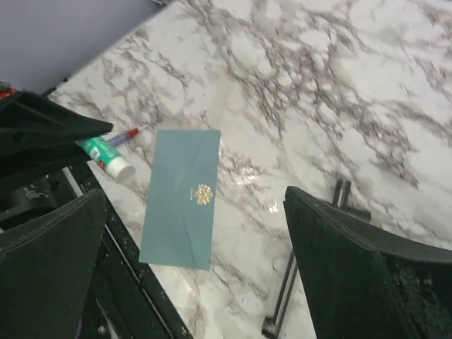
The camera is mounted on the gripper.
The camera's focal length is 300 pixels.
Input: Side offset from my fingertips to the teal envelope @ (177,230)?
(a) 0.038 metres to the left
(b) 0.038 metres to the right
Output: a
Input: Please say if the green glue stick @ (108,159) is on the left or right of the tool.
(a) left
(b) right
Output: a
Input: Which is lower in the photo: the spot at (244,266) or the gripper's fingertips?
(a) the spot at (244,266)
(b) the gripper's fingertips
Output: a
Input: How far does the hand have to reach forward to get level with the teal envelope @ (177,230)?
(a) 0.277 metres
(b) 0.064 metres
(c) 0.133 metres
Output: c
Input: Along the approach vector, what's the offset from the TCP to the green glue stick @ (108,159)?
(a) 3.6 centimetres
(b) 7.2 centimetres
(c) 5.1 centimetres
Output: b
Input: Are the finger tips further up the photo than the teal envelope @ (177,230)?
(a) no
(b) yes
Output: b
